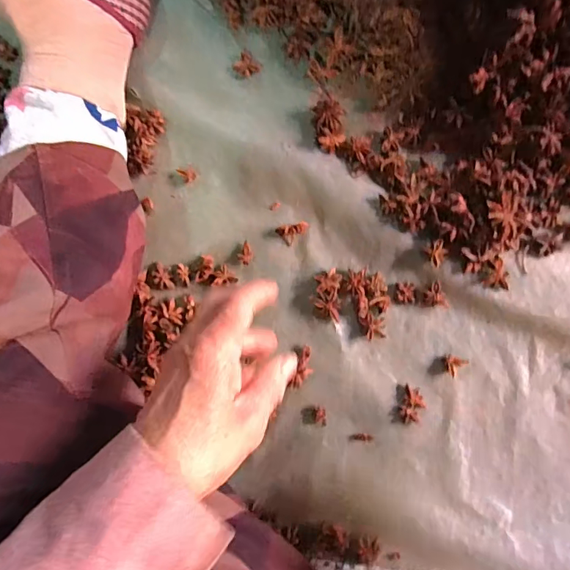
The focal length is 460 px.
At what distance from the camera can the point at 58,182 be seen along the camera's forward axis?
0.329 metres

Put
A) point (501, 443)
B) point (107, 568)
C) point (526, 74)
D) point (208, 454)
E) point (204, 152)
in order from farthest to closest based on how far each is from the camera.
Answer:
point (204, 152), point (501, 443), point (526, 74), point (208, 454), point (107, 568)

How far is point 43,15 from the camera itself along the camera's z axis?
1.205 feet

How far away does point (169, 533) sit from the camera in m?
0.219

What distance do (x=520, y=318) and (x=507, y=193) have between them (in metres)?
0.102

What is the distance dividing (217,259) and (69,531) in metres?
0.253

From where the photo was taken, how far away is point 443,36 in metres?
0.368

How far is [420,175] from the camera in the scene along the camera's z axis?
0.398 metres

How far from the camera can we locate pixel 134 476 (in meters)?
0.218

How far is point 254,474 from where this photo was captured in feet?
1.332

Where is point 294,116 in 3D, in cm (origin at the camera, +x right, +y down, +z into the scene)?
(0.8, -15.2, 41.8)

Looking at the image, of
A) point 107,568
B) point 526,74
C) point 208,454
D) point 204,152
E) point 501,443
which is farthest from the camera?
point 204,152

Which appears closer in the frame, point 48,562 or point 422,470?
point 48,562

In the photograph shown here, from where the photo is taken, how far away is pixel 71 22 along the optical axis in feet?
1.230

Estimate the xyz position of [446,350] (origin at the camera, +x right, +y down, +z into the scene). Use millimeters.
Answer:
(139, 57, 397)

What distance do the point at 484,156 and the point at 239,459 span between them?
12.13 inches

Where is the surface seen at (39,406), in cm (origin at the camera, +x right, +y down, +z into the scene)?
(-15.1, 7.5, 27.9)

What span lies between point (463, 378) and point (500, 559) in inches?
5.94

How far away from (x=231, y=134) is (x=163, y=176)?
0.254 ft

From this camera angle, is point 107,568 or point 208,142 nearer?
point 107,568

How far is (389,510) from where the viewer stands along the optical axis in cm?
39.6

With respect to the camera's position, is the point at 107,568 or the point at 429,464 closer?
the point at 107,568

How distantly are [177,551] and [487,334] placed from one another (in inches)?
11.54
